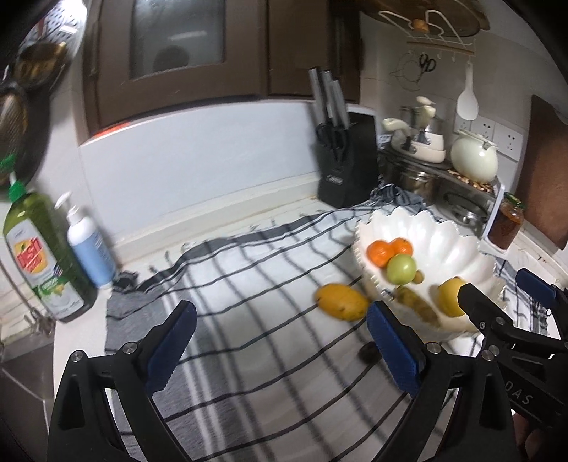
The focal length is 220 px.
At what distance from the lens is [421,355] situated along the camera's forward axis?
6.1 cm

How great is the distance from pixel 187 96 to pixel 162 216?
0.788 feet

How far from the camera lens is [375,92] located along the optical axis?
538mm

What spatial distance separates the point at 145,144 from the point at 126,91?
0.125 m

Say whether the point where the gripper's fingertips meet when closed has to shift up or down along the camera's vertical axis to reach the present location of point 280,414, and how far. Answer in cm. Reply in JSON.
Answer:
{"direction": "down", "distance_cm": 14.4}

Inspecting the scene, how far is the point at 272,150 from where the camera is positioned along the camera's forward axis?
0.457 m

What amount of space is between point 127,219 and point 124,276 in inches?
4.44

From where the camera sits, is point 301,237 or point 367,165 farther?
point 367,165

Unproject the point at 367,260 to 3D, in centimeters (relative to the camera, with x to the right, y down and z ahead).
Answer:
(13.7, 3.1, 33.1)

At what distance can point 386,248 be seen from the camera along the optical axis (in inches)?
12.78

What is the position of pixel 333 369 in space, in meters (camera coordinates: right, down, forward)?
(0.060, 0.148, 0.217)

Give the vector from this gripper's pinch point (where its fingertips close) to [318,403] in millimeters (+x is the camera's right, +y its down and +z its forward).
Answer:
(40, 137, 54)

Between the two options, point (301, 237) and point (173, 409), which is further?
point (301, 237)

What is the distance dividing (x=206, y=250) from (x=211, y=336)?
17.3 centimetres

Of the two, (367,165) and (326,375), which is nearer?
(326,375)

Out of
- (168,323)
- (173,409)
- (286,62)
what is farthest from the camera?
(286,62)

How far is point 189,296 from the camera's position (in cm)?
30.6

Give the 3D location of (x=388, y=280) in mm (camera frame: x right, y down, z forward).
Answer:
(166, 60, 306)

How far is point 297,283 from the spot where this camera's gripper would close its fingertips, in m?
0.203

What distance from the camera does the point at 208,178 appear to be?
40.7 centimetres

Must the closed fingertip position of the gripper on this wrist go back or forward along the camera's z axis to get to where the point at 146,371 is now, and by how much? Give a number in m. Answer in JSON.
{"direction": "back", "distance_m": 0.074}

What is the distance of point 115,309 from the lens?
25.9 centimetres

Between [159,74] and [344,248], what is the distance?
48.5cm

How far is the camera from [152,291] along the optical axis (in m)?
0.293

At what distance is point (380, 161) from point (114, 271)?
730 millimetres

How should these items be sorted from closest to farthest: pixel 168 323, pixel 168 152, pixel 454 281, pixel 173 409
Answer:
pixel 168 323 → pixel 173 409 → pixel 454 281 → pixel 168 152

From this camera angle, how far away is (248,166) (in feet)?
1.460
